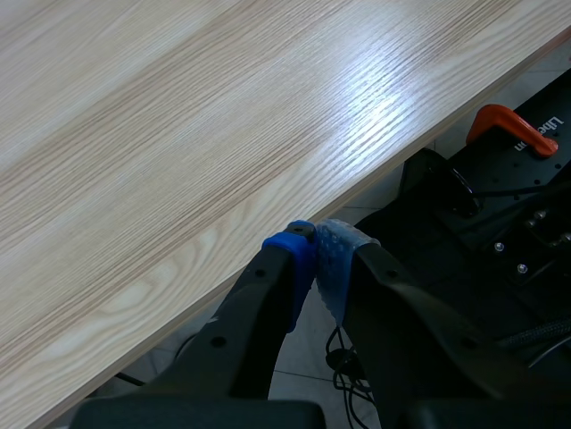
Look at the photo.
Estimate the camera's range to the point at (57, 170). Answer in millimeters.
276
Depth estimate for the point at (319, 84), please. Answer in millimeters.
240
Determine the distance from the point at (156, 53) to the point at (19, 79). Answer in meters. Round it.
0.15
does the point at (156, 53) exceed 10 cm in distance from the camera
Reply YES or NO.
YES
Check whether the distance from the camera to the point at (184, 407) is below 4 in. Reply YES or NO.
YES
